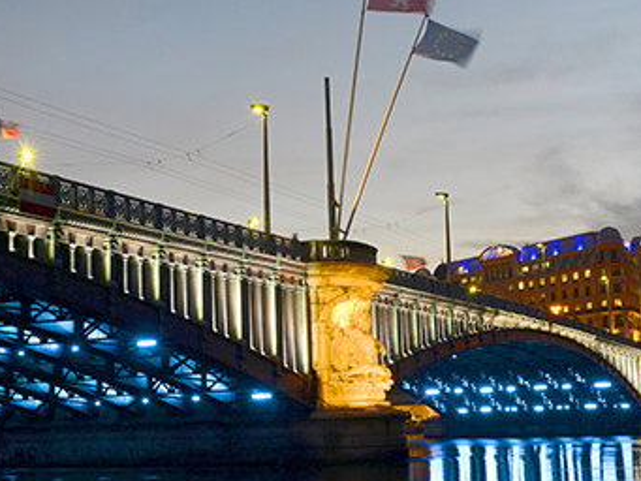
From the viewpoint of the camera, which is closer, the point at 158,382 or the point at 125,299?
the point at 125,299

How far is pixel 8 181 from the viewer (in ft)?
131

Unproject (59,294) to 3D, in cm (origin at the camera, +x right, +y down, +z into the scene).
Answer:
(-872, 179, 4114)

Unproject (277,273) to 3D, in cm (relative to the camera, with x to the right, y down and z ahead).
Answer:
(-185, 141, 5340)

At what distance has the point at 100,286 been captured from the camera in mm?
43357

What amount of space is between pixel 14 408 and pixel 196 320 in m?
17.0

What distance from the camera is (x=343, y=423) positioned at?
5274 cm

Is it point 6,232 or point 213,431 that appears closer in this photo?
point 6,232

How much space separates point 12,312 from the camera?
144 ft

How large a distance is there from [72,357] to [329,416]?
36.5 ft

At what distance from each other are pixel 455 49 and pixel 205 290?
13.7 metres

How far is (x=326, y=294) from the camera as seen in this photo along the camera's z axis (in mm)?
55303

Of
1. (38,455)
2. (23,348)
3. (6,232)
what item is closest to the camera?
(6,232)

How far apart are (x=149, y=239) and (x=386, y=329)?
23.1m

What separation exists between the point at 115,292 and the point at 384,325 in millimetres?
25386

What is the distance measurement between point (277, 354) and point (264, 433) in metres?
3.73

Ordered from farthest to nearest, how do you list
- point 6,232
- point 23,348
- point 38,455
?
point 38,455 → point 23,348 → point 6,232

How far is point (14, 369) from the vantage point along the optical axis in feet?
172

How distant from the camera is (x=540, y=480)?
36082 millimetres

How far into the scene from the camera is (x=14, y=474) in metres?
50.1

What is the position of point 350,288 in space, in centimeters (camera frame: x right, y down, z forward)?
(132, 213, 5562)

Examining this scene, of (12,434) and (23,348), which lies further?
(12,434)

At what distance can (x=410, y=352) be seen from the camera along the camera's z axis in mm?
68880
